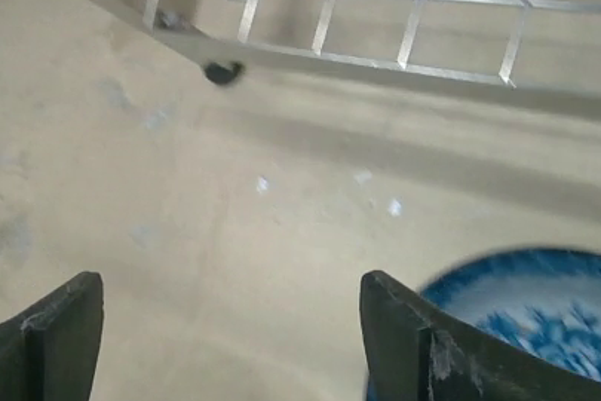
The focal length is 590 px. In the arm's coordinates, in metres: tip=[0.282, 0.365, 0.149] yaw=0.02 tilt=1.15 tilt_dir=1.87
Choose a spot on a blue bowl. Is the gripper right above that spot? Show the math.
Blue bowl: at (589, 312)
Where the gripper would land: (391, 303)
Offset right in the picture ≈ 0.078 m
Offset up in the picture ≈ -0.006 m
Picture right, in the arm's axes = (cos(yaw), sin(yaw)) = (cos(0.02), sin(0.02)) = (1.000, 0.020)
Picture up, in the arm's axes = (-sin(yaw), cos(yaw)) = (-0.020, 1.000)
Move = offset right · picture right + offset up · picture up = 0.078 · (1.000, 0.020) + (-0.006) · (-0.020, 1.000) = (0.078, -0.004) m
Goal = tip + move = (0.282, 0.365) + (0.078, -0.004) = (0.360, 0.361) m
Length of the move = √(0.078² + (-0.004)²) = 0.078 m
Lined up (within 0.02 m)? 0.078 ≥ 0.02, so no
